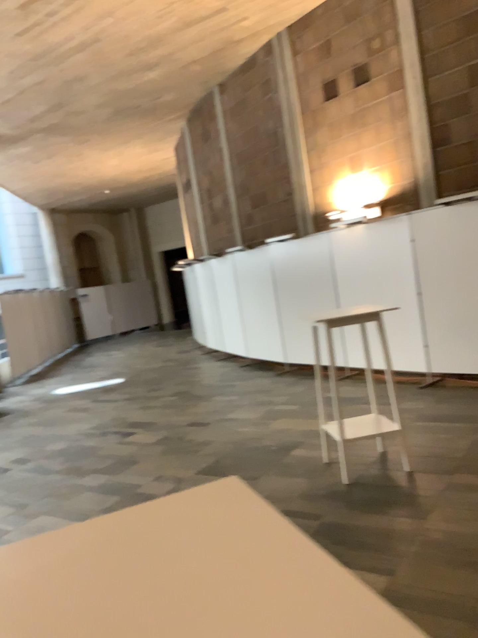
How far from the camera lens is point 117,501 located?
13.4 feet

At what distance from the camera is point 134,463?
478cm

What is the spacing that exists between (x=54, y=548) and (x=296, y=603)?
44 cm

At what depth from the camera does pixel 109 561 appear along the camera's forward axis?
804 millimetres

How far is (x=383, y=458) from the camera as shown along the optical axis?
4.06 metres

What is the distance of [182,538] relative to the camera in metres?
0.84

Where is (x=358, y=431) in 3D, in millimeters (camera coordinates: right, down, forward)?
(995, 981, 4414)

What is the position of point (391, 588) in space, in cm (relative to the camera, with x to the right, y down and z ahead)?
(71, 129, 250)

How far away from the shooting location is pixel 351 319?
12.6ft

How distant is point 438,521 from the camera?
3.06 metres

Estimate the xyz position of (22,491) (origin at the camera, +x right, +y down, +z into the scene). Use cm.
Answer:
(-184, 153, 457)

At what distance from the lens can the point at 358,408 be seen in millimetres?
4906

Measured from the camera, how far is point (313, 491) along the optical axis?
3.67 m

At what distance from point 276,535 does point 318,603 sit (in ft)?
0.55
